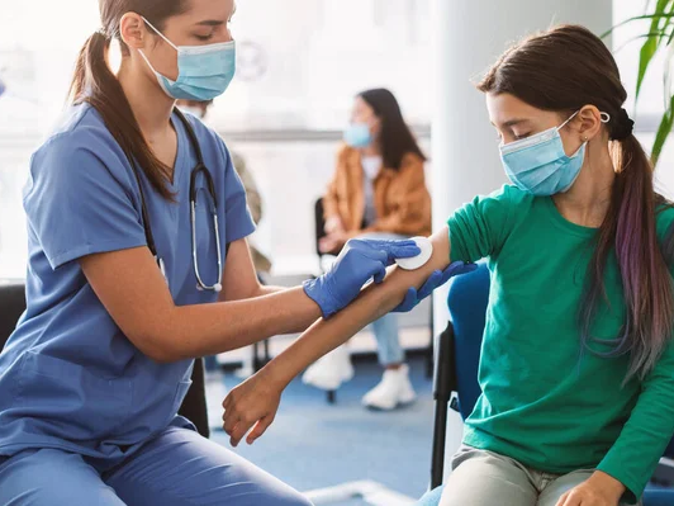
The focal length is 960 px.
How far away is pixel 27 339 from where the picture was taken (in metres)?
1.38

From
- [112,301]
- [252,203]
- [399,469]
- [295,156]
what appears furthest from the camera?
[295,156]

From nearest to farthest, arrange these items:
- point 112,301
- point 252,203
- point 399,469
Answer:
point 112,301, point 399,469, point 252,203

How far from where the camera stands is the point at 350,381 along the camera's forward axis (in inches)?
182

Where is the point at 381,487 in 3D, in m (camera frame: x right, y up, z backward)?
(0.14, -0.72, -2.95)

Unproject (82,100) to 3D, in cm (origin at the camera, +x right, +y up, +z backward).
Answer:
(-38, 23, -144)

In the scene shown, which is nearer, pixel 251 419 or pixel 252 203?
pixel 251 419

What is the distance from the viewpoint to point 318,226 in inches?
174

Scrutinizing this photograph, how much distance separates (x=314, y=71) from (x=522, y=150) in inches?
139

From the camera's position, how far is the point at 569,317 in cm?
145

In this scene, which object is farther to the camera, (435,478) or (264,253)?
(264,253)

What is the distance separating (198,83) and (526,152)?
53cm

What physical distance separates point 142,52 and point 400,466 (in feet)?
6.79

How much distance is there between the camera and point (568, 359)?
144cm

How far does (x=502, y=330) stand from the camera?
150 centimetres

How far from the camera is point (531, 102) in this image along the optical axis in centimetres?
147

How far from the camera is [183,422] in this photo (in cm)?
155

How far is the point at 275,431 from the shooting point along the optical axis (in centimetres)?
373

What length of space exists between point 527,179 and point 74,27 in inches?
142

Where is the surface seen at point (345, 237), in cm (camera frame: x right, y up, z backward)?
(4, 7, -426)

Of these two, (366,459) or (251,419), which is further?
(366,459)

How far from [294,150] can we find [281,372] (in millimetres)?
3495

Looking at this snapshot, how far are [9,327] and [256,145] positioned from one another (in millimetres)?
3412
